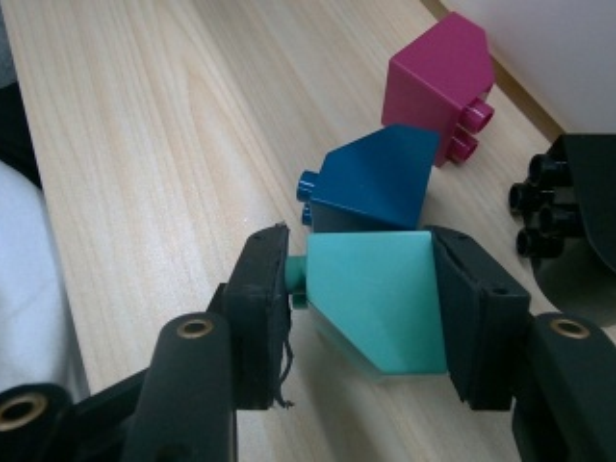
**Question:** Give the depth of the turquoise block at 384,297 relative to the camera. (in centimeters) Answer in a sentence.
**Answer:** The turquoise block at 384,297 sits 7.7 centimeters from the camera.

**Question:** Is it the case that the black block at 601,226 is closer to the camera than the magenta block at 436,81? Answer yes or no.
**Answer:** Yes

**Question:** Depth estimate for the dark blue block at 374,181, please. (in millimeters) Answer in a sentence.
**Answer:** The dark blue block at 374,181 appears at a camera distance of 113 millimeters.

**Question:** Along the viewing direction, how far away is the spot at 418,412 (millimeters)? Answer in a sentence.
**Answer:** The camera sees the spot at 418,412 at a depth of 116 millimeters.

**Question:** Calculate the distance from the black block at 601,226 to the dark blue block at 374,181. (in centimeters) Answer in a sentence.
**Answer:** The vector from the black block at 601,226 to the dark blue block at 374,181 has a length of 5.8 centimeters.

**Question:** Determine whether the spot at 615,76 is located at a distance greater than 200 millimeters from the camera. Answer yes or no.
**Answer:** No

